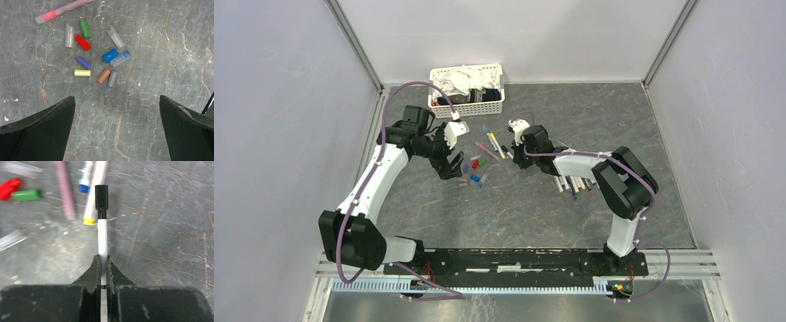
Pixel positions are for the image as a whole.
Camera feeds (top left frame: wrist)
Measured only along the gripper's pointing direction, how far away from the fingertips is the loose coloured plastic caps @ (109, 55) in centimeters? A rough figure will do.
14
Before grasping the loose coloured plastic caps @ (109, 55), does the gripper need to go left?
Yes.
